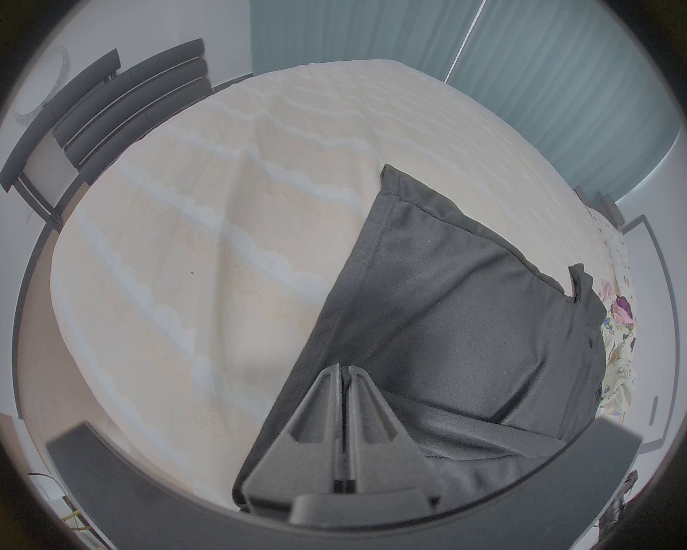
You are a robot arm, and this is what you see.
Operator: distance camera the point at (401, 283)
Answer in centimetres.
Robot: 12.2 centimeters
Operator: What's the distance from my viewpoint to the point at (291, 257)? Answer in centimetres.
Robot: 12.1 centimeters
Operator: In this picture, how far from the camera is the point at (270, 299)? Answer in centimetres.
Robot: 10.9 centimeters
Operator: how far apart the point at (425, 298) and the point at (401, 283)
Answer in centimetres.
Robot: 2.0 centimeters
